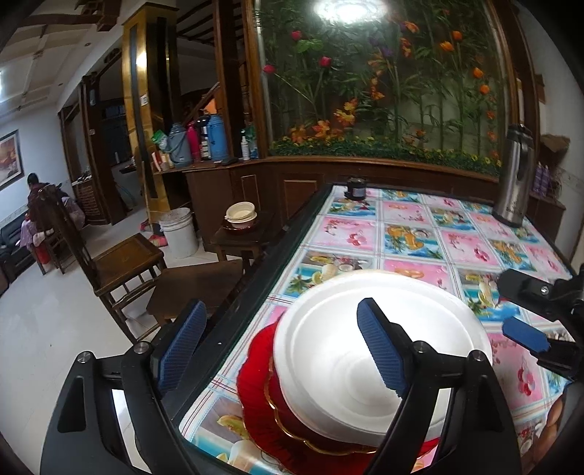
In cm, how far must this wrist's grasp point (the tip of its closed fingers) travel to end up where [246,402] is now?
10.1

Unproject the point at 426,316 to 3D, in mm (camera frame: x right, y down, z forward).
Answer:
(116, 62, 144)

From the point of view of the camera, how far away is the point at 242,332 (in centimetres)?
26.0

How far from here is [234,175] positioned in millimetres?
1431

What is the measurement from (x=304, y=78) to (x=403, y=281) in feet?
4.696

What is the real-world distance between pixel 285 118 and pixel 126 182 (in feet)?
10.644

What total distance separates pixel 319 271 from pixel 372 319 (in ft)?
0.875

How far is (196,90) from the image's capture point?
3.758 metres

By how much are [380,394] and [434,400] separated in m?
0.101

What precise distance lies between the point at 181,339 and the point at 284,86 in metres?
1.534

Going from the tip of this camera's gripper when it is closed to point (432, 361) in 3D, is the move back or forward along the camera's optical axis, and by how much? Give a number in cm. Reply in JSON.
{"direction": "back", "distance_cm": 7.3}

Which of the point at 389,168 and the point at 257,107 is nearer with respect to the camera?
the point at 389,168

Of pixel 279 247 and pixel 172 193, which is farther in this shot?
pixel 172 193

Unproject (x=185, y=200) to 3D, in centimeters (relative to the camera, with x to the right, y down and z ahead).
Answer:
(-91.3, -37.6, 200.4)

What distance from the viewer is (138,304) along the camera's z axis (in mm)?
1299

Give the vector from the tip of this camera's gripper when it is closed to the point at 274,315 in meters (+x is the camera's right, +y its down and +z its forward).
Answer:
(-0.008, 0.066, 0.154)

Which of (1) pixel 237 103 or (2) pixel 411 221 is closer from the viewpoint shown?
(2) pixel 411 221

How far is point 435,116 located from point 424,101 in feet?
0.387

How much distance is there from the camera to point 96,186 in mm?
2519

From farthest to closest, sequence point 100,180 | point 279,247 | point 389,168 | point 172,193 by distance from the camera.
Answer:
point 100,180 > point 172,193 > point 389,168 > point 279,247

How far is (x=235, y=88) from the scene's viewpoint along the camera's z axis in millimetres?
1337

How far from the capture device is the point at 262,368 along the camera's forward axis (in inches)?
7.15

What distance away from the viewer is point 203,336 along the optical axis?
0.847ft

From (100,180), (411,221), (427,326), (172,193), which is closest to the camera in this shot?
(427,326)

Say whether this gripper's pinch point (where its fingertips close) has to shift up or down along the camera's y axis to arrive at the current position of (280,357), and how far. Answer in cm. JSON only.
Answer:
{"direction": "down", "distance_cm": 3.2}

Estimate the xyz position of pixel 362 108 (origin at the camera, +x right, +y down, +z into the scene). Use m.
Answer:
(0.490, -0.781, 1.117)

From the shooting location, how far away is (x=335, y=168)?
4.276 feet
